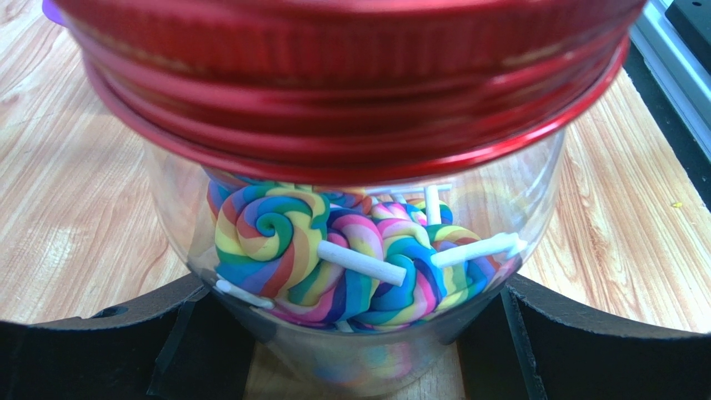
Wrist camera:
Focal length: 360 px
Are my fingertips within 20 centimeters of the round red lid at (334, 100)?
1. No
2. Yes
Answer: 2
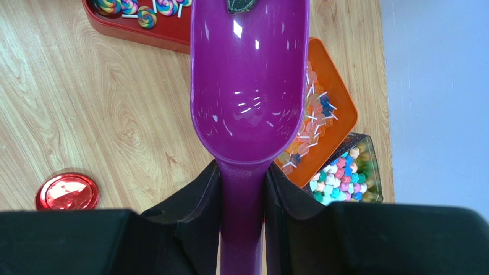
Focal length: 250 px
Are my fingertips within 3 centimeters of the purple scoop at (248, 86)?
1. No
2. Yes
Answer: 1
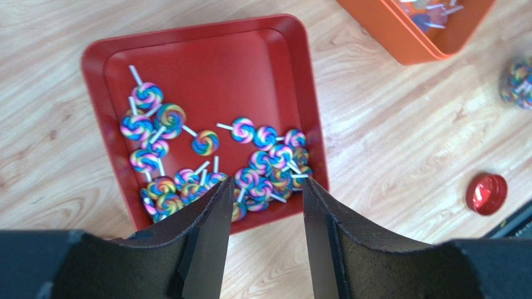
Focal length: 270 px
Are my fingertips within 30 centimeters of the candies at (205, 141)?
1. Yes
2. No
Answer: 1
